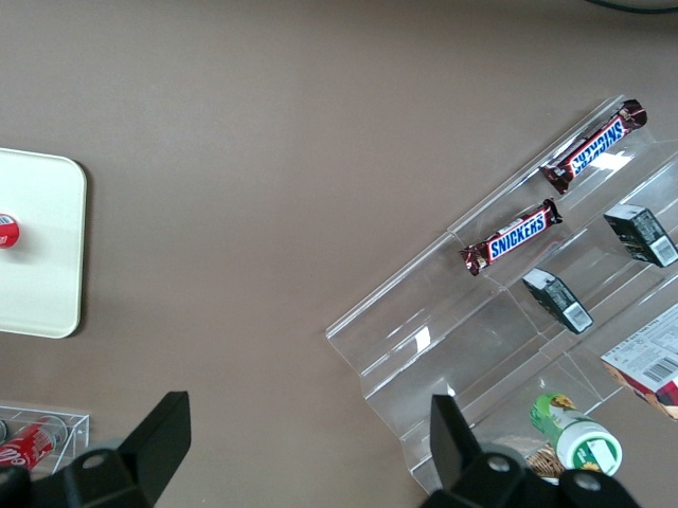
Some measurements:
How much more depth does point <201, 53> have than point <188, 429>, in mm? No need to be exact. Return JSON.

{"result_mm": 420}

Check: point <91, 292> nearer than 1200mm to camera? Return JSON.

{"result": true}

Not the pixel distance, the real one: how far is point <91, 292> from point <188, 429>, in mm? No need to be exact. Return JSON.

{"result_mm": 562}

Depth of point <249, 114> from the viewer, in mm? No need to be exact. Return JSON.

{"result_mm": 572}

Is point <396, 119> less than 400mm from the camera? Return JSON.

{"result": false}

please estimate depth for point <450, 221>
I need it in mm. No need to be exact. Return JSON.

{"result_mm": 592}

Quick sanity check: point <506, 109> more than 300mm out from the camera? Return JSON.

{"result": true}

